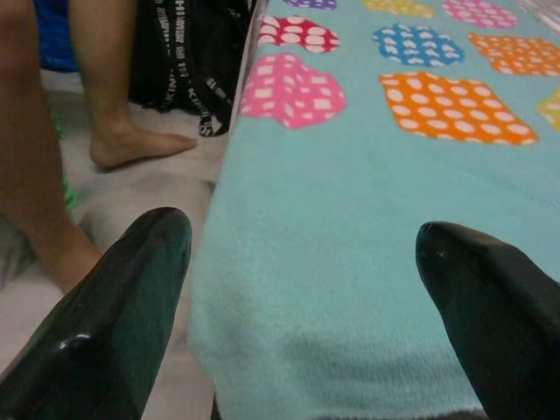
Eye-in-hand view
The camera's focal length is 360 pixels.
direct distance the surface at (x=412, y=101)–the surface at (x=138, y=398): 408 millimeters
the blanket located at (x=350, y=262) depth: 233 millimeters
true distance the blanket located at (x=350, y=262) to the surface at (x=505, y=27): 622 millimeters
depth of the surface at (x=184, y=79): 1003 millimeters
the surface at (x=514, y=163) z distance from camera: 330 millimeters
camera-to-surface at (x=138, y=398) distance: 70 millimeters
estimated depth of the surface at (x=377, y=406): 198 millimeters
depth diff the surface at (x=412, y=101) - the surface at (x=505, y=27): -215 millimeters
